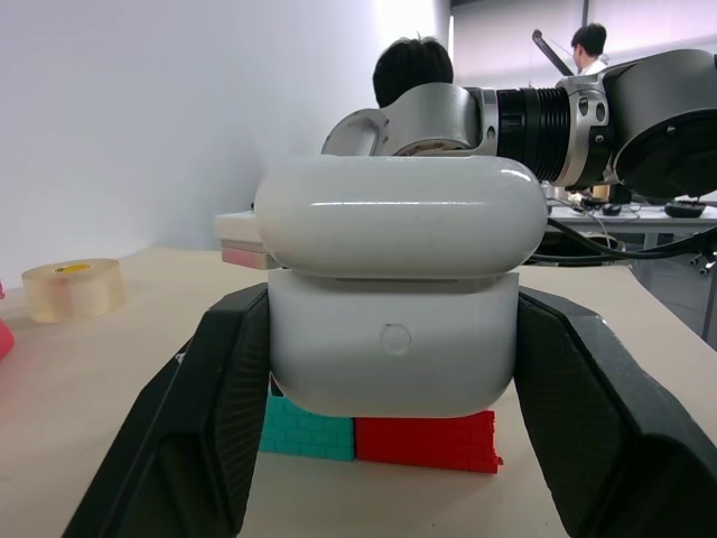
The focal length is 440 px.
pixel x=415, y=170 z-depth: 8cm.
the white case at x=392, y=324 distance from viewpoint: 8cm.
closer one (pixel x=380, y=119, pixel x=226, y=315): Pixel x=226, y=315.
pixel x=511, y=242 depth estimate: 8cm.
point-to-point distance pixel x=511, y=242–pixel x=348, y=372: 4cm.
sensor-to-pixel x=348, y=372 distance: 8cm.
